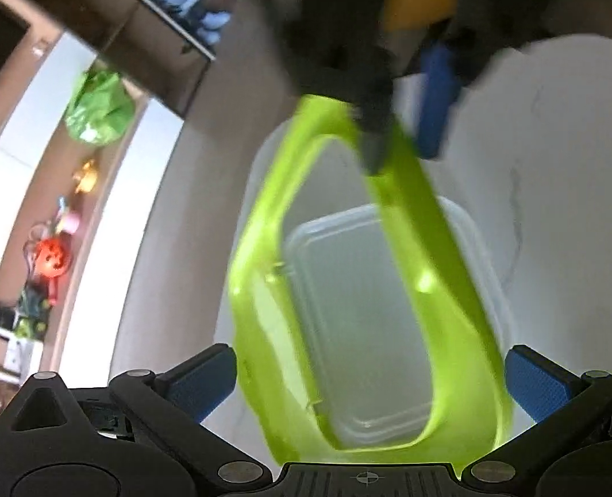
nearer the camera? pixel x=551, y=316 or pixel x=242, y=17
Pixel x=551, y=316.
Where along the depth axis is pixel x=86, y=215, counting from the camera in metres?
1.73 m.
How distant is pixel x=20, y=300 from pixel x=180, y=42 in metres?
1.59 m.
Find the distance between pixel x=20, y=300 and the camera. [metres]
1.57 m.
